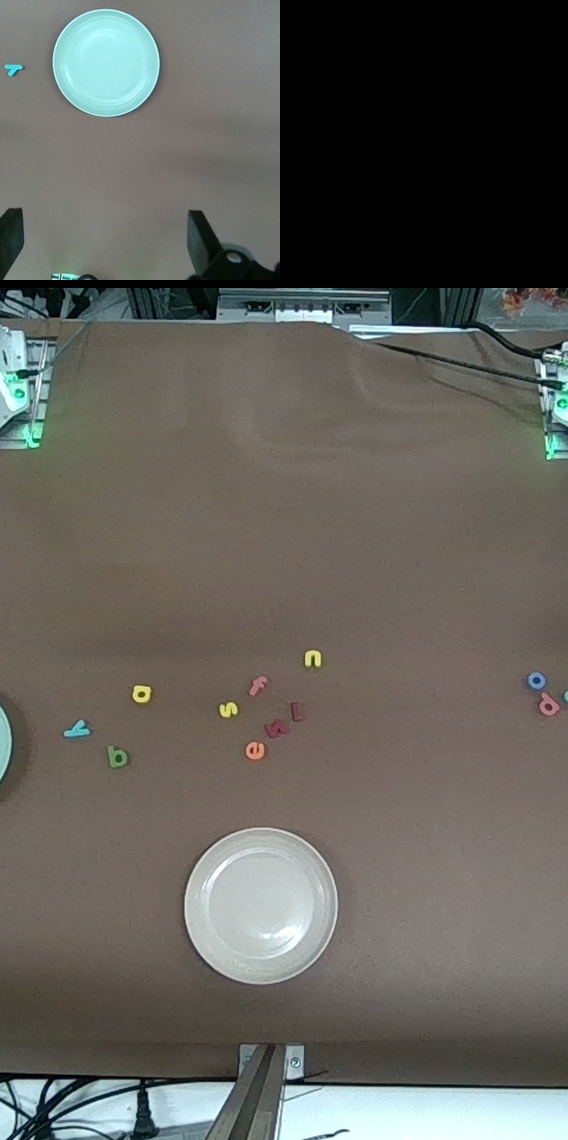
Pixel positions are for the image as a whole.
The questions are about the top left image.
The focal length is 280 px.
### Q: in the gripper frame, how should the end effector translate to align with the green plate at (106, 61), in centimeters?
left: 2.5 / up: 11.6

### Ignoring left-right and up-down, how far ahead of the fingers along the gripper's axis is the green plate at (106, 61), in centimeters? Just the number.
39.4

